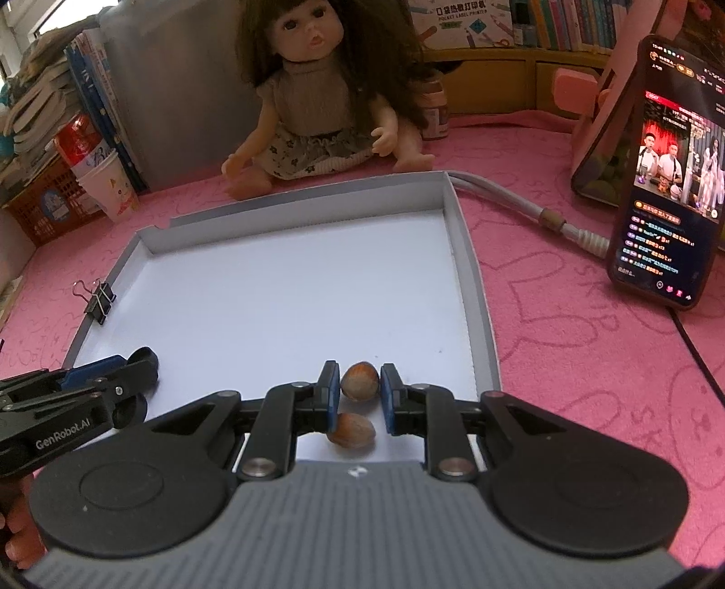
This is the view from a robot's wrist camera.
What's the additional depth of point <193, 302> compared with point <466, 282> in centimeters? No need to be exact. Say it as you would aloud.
six centimetres
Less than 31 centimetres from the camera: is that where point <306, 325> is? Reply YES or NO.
YES
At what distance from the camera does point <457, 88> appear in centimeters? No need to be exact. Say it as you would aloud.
thirty-three centimetres
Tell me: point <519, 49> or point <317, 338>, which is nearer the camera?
point <317, 338>
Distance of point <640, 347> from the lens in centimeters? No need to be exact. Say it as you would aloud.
fifteen centimetres
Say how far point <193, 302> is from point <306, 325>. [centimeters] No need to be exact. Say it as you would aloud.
eleven centimetres
